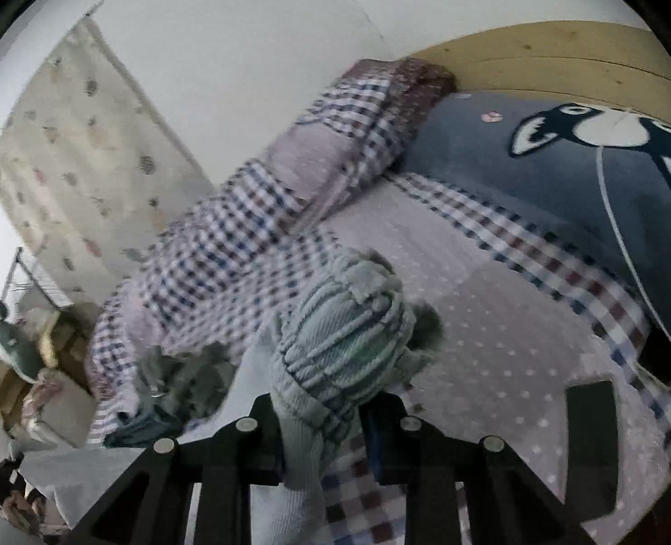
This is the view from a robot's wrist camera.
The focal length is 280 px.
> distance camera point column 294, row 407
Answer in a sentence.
The estimated depth of point column 294, row 407 from the camera is 8.0 cm.
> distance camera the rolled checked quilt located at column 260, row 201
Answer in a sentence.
The estimated depth of the rolled checked quilt located at column 260, row 201 from the camera is 80.5 cm.
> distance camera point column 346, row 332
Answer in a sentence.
The estimated depth of point column 346, row 332 from the camera is 8.2 cm.
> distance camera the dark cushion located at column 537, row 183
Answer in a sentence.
The estimated depth of the dark cushion located at column 537, row 183 from the camera is 36.6 cm.
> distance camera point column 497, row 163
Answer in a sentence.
The estimated depth of point column 497, row 163 from the camera is 47.3 cm.
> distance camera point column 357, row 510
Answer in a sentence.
The estimated depth of point column 357, row 510 from the camera is 23.5 cm.
